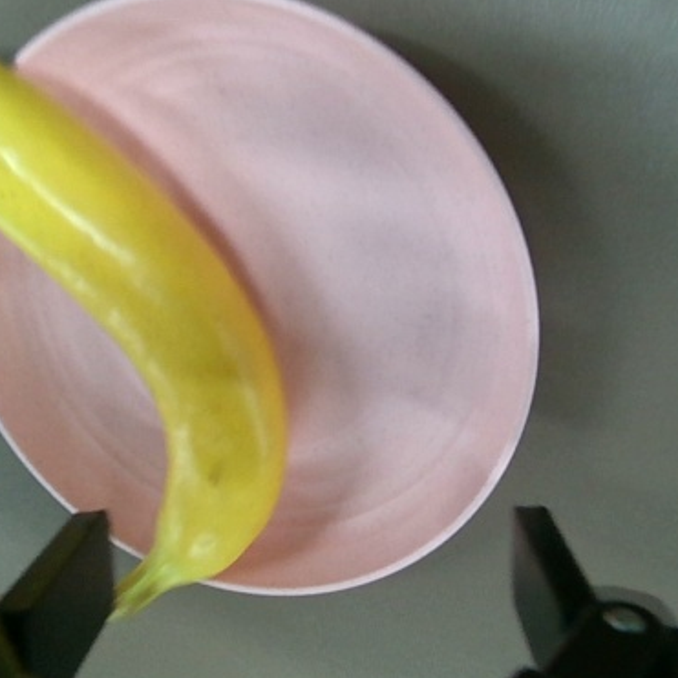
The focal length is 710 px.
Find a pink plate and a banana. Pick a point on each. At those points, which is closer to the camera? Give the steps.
Pink plate: pixel (348, 194), depth: about 21.9 cm
Banana: pixel (15, 154), depth: about 19.3 cm
Comparison: 19.3 < 21.9
Closer: banana
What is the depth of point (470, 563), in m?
0.252
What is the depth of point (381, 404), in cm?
23.5
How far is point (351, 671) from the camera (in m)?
0.279
